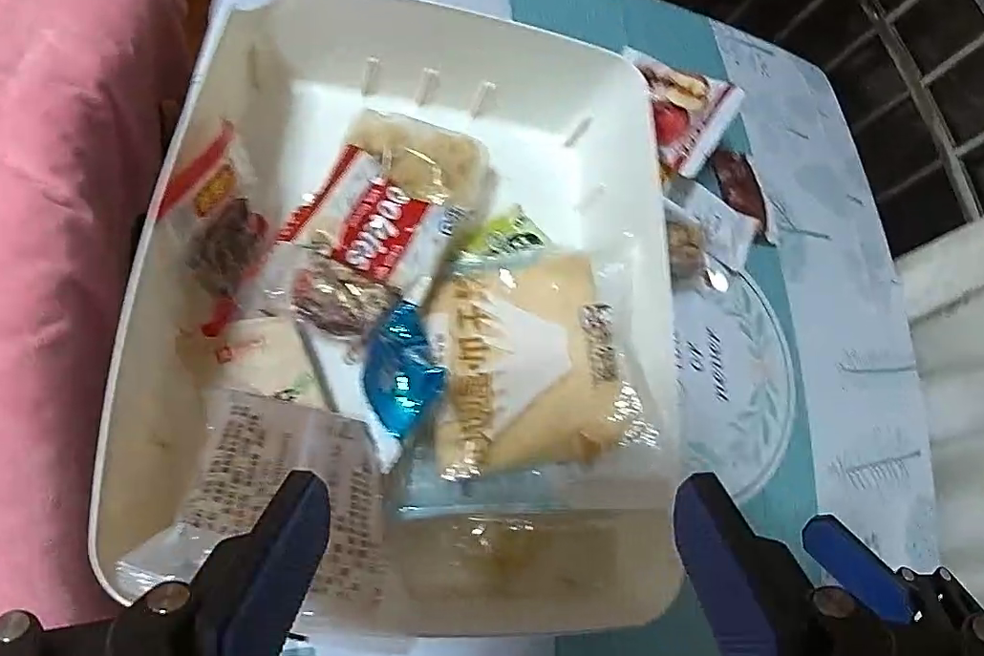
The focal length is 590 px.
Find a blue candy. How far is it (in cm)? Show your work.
Location: (404, 377)
Opposite edges: (362, 387), (432, 358)
Size in pixels = √((432 − 362)² + (387 − 358)²) = 76 px
Actual size ≈ 3.5 cm
Depth = focal length × actual size ÷ size in pixels = 590 × 3.5 ÷ 76 = 27.2 cm
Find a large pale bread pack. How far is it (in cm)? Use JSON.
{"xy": [528, 363], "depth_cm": 27.1}
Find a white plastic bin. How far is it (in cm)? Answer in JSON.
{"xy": [404, 10], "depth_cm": 29.5}
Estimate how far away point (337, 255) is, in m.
0.281
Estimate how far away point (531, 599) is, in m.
0.274
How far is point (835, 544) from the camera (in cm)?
18.7
